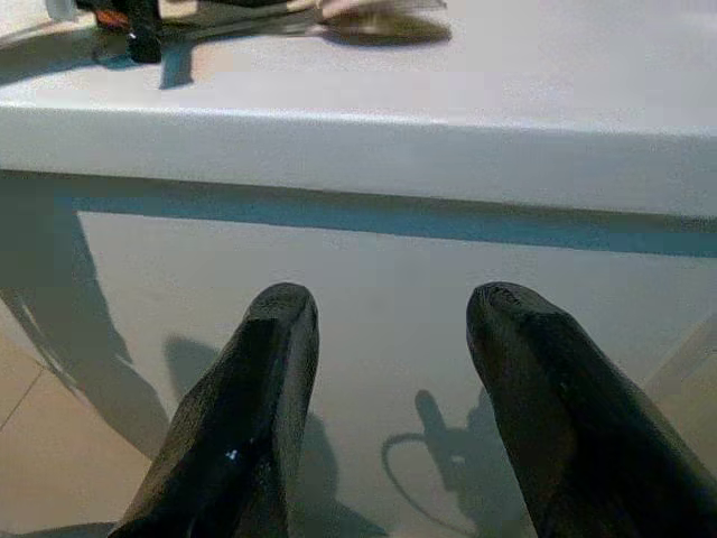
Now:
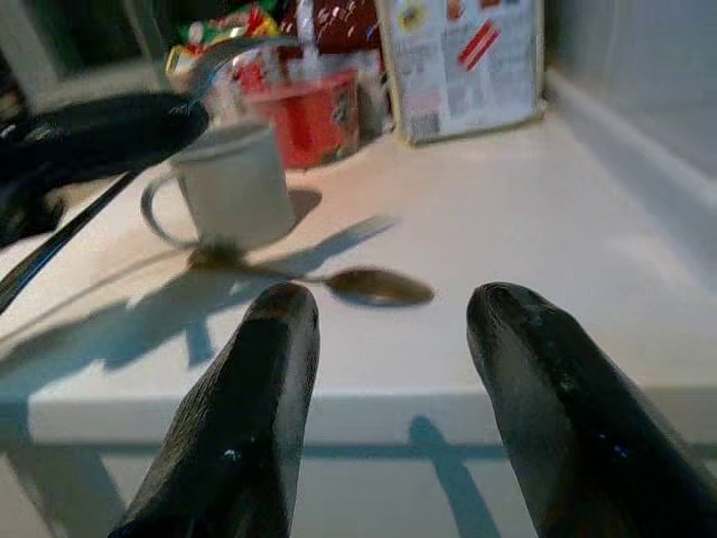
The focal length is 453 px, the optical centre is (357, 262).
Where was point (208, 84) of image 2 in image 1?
out of view
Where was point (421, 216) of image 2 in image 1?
out of view
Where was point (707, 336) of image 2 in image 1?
out of view
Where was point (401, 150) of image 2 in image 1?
out of view
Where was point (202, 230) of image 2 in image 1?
out of view
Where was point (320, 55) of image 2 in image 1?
out of view
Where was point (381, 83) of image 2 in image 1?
out of view
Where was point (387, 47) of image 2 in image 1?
out of view
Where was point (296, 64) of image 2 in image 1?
out of view
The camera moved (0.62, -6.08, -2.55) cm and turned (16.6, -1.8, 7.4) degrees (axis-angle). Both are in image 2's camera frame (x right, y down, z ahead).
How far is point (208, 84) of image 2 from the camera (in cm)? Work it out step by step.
Match in image 1: out of view, so can't triangulate
Depth ≈ 19.0 cm
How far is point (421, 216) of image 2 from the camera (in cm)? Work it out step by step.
Match in image 1: out of view, so can't triangulate
Depth ≈ 32.7 cm
